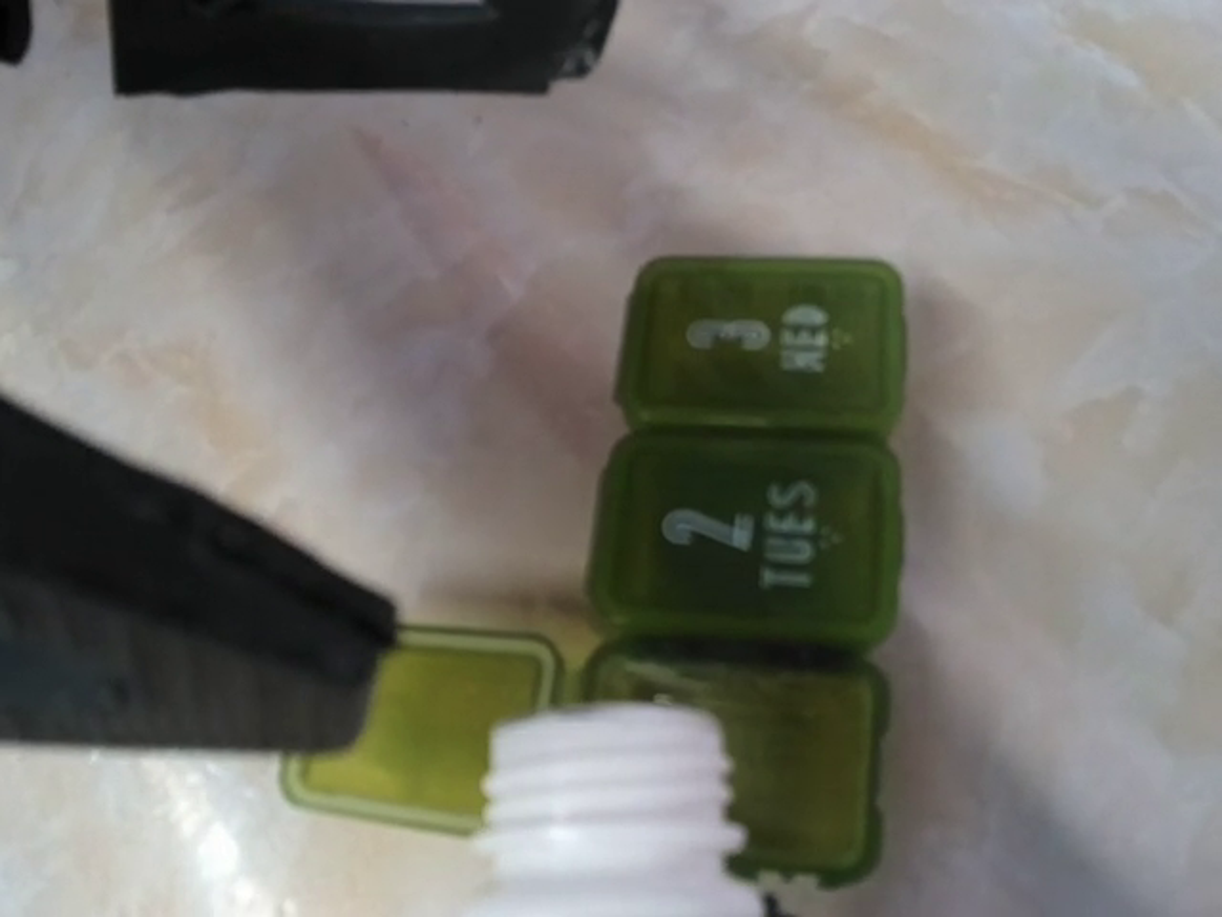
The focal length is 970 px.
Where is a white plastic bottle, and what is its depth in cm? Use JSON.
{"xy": [608, 797], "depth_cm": 7.9}
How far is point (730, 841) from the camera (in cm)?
8.1
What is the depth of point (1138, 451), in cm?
14.4
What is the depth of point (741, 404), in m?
0.134
